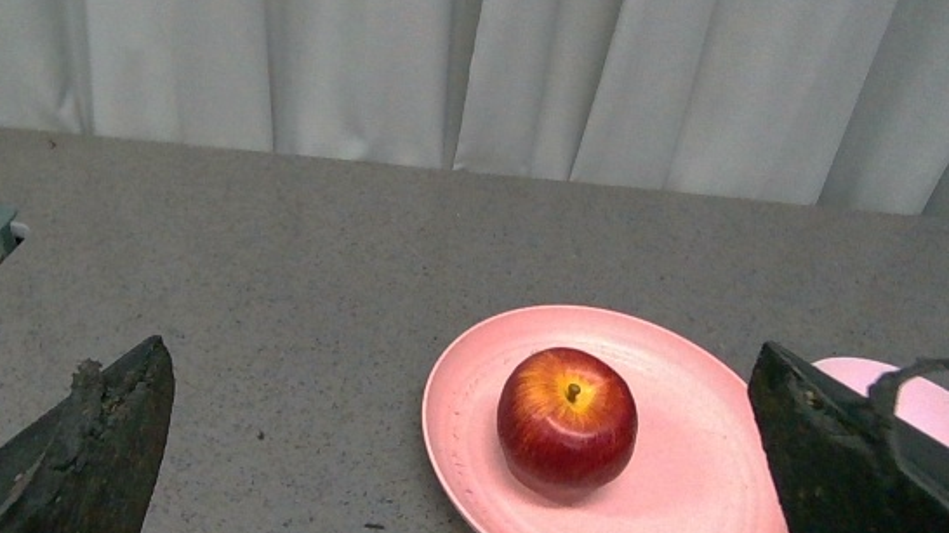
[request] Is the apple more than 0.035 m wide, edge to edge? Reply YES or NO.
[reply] YES
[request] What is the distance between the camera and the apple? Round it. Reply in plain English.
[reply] Roughly 0.38 m from the viewpoint.
